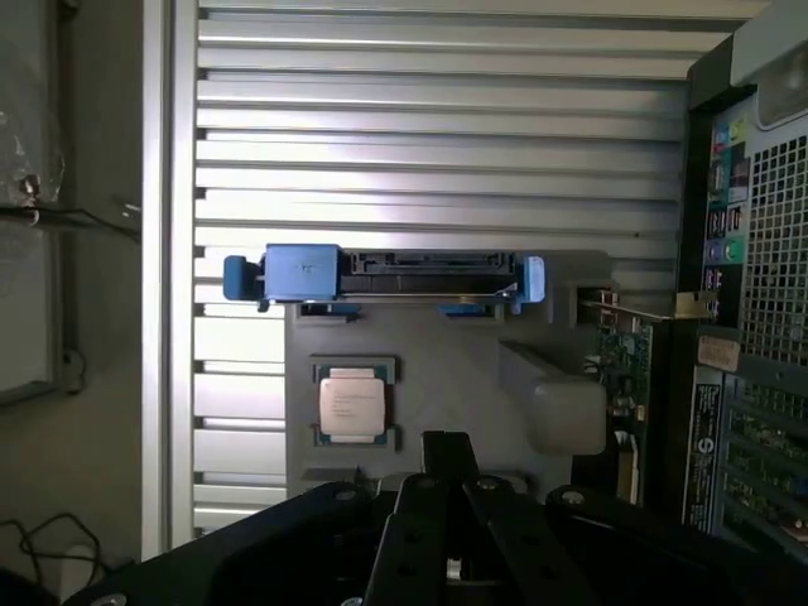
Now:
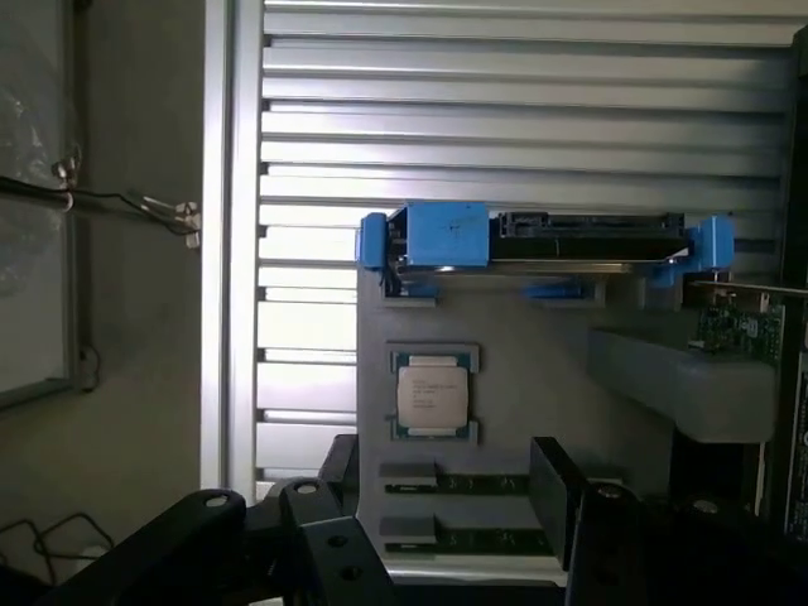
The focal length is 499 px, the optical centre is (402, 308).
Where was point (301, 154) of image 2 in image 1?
[233, 180]
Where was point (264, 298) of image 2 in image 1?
[201, 314]
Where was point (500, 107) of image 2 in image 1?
[418, 136]
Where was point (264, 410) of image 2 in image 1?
[203, 418]
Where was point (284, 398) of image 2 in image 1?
[222, 406]
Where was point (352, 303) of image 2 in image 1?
[281, 318]
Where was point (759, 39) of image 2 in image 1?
[658, 73]
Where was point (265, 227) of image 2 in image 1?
[203, 248]
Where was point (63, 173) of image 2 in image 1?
[30, 189]
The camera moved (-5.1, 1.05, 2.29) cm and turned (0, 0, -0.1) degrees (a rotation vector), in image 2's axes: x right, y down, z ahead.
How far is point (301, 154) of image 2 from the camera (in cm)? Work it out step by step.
Same point in image 1: (233, 180)
Lens distortion: small
Without the rotation = (233, 180) rotated by (0, 0, 0.1) degrees = (233, 180)
Disparity in x = 233 - 301 = -68 px
Pixels from centre = 233 - 402 = -169 px
Depth = (focal length * move right - pixels from centre * move ahead) / disparity = (499 * (-5.1) - (-169) * 2.29) / (-68) = (-2544.9 - (-387.01)) / (-68) = -2157.89 / (-68) = 31.7 cm
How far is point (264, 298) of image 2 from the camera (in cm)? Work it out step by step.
Same point in image 1: (201, 314)
Lens distortion: small
Without the rotation = (201, 314) rotated by (0, 0, 0.1) degrees = (201, 314)
Disparity in x = 201 - 264 = -63 px
Pixels from centre = 201 - 402 = -201 px
Depth = (focal length * move right - pixels from centre * move ahead) / disparity = (499 * (-5.1) - (-201) * 2.29) / (-63) = (-2544.9 - (-460.29)) / (-63) = -2084.61 / (-63) = 33.1 cm
